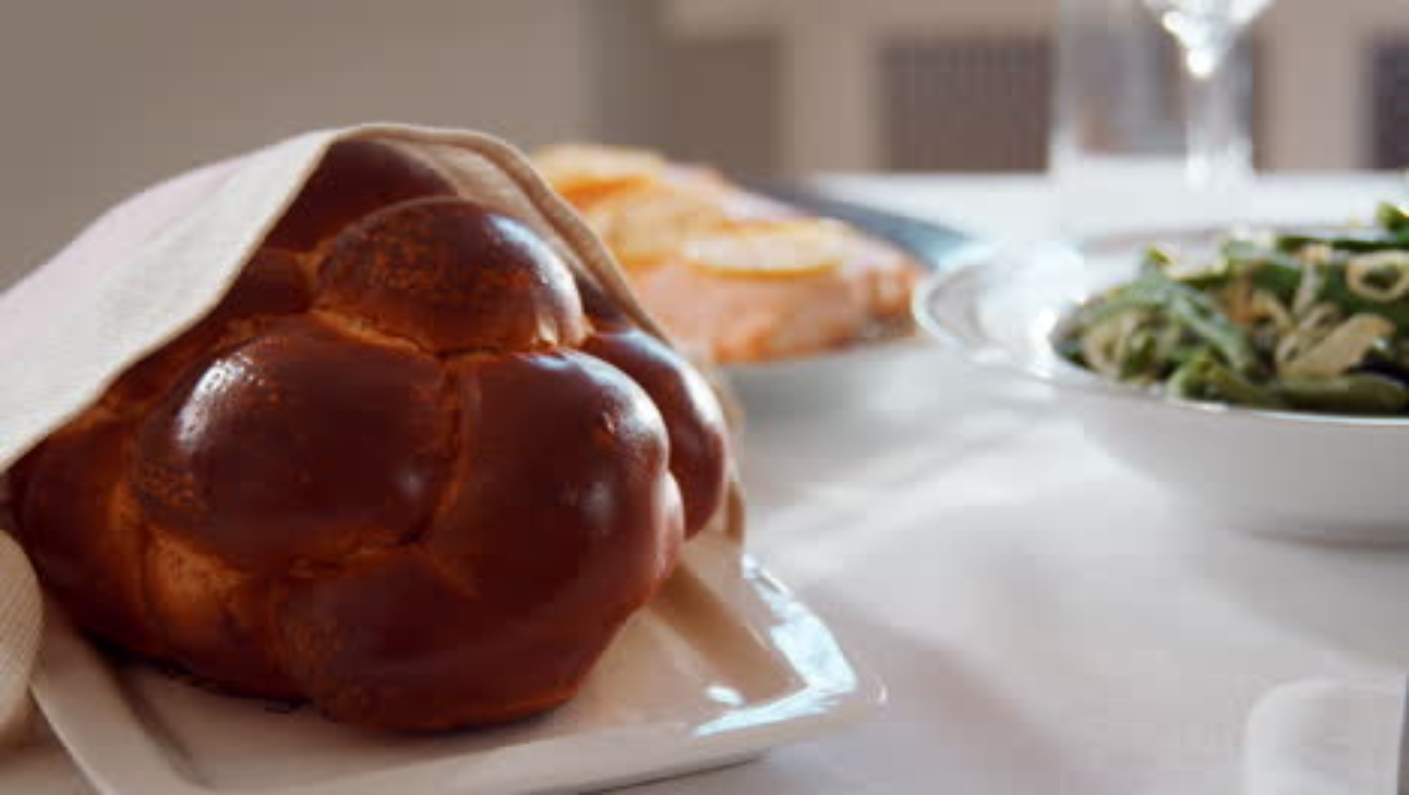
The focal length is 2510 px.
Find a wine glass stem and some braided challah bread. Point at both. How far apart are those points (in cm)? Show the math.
Wine glass stem: at (1214, 115), depth ≈ 113.2 cm
Braided challah bread: at (380, 468), depth ≈ 58.4 cm
Gap across the image ≈ 33.7 cm
Depth gap = 113.2 − 58.4 = 54.8 cm
Straight-line distance = √(gap across the image² + depth gap²) = √(33.7² + 54.8²) = 64.3 cm
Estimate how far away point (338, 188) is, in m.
0.642
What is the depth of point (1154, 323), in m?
0.749
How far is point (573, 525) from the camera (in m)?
0.589
